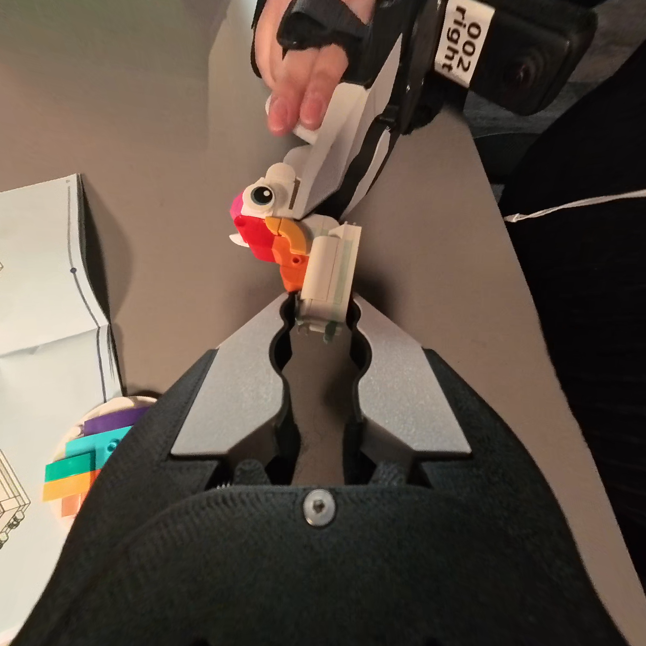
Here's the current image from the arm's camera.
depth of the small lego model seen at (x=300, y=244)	13 cm
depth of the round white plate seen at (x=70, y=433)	14 cm
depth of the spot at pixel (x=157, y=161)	20 cm
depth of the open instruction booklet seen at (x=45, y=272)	15 cm
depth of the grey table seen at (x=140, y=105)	22 cm
